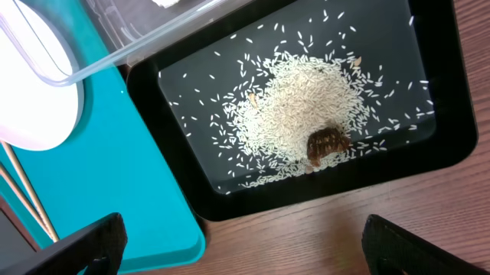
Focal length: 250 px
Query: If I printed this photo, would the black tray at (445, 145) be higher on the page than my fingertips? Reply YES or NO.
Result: YES
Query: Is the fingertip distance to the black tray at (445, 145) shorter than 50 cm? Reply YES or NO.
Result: YES
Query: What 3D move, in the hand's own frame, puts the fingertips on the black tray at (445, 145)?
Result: 18.0 cm right; 2.8 cm down; 12.7 cm forward
